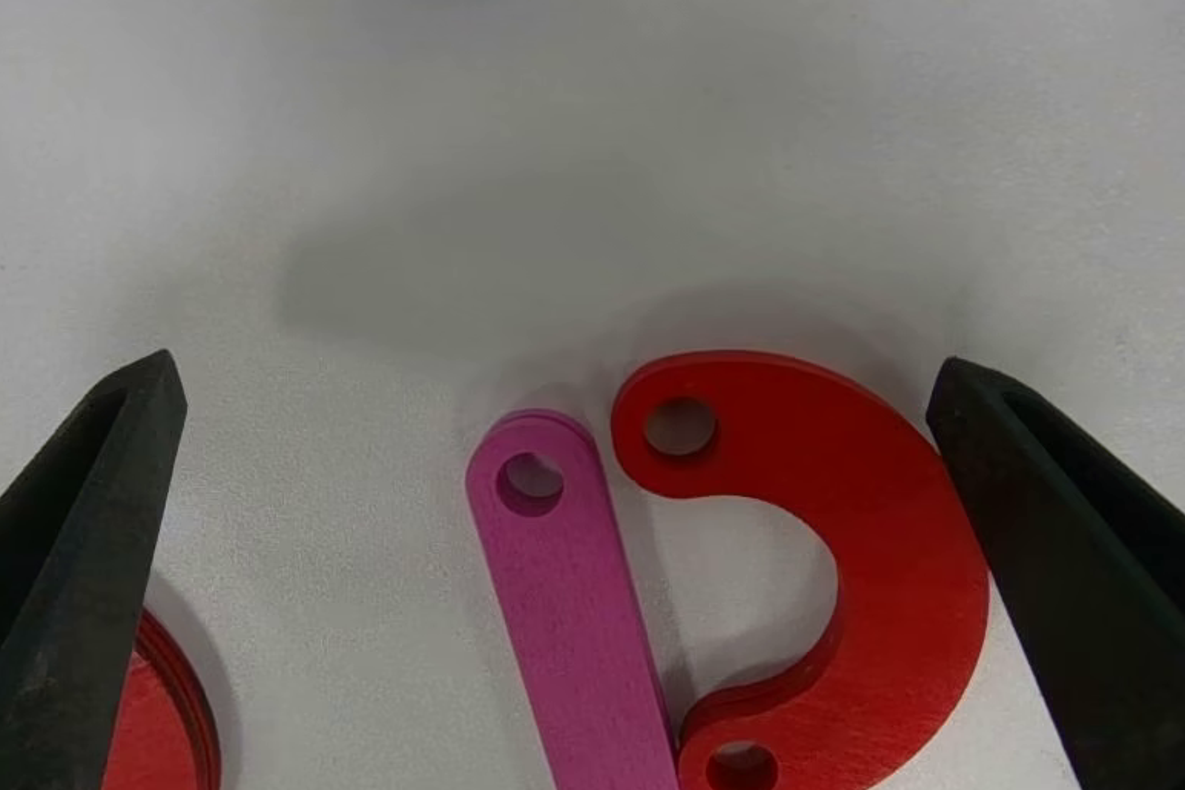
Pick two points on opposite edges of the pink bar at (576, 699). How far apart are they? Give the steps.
Actual span ≈ 1.9 cm
Opposite edges: (532, 712), (658, 676)
Span in pixels = sqrt((658 - 532)^2 + (712 - 676)^2) = 131 px
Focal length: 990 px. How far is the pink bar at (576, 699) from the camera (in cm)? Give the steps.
Depth = focal length * actual span / span in pixels = 990 * 1.9 / 131 = 14.4 cm
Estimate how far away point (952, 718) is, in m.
0.141
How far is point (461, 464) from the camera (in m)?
0.141
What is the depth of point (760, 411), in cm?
12.4
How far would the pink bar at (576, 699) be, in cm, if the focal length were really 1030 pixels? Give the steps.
Depth = focal length * actual span / span in pixels = 1030 * 1.9 / 131 = 14.9 cm
